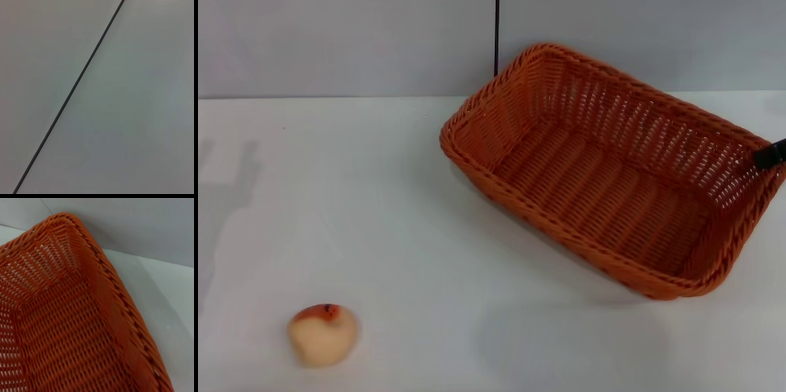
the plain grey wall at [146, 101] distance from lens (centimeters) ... 39.7
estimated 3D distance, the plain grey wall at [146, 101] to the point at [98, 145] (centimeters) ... 10.3
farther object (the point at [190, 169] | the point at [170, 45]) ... point at [170, 45]
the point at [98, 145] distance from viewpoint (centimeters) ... 37.6
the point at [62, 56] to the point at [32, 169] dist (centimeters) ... 17.9
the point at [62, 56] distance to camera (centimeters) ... 39.4
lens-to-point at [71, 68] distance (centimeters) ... 40.4
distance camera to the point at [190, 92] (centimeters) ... 40.1
